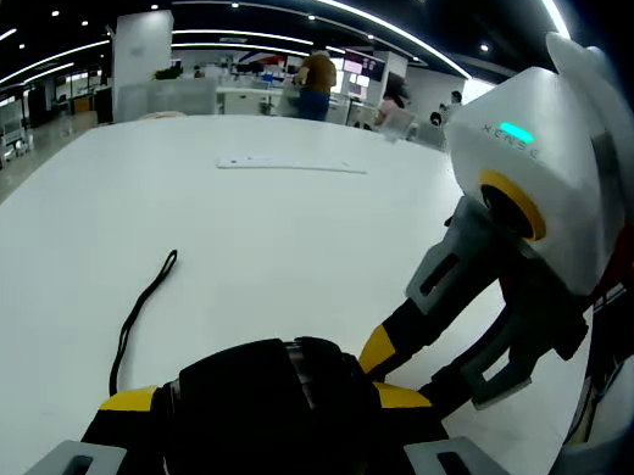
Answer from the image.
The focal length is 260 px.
**how far is it the white table located at (270, 234) to the black strap located at (143, 297)
Report lengths in cm. Number only.**
14.5

**Could you check which is nearer to the camera, the black strap located at (143, 297) or the spot at (379, 364)?**
spot at (379, 364)

**Quick one: depth of the spot at (422, 185) (cm)? Number only.**
58.6

**How far away from the viewer does the white table located at (270, 234) sit (cm)? Number only.**
27.1

**How far does the black tape measure located at (270, 443) lie from the point of view of this shot (cm)? Number only.**
5.0

**Tell me: the spot at (472, 202) or the spot at (211, 330), which is nearer the camera?**
spot at (472, 202)

**Estimate the distance between the camera and the spot at (417, 101). Report lengths in cm. Number only.**
553.8

